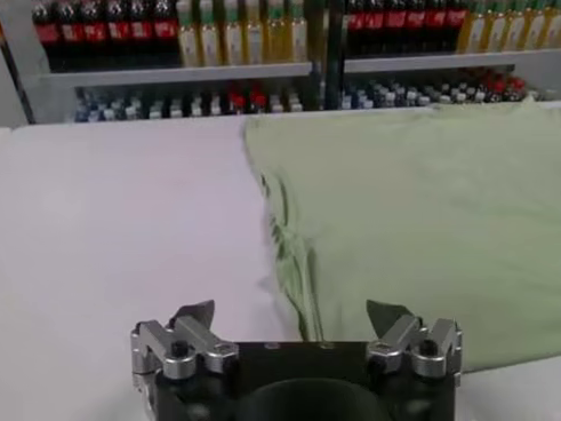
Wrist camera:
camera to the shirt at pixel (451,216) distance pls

Around 39.3 centimetres.

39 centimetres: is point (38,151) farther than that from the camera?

Yes.

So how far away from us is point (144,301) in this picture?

Around 29.6 centimetres.

